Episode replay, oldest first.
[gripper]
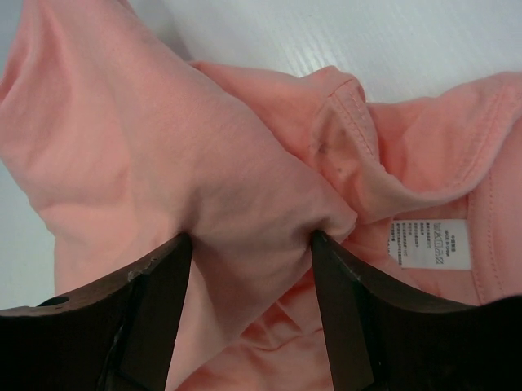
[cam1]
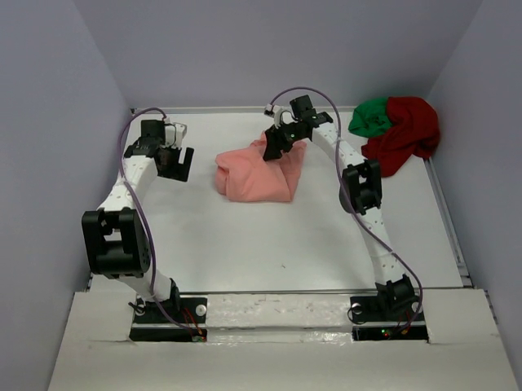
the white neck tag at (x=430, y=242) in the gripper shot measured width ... 1.0 inches
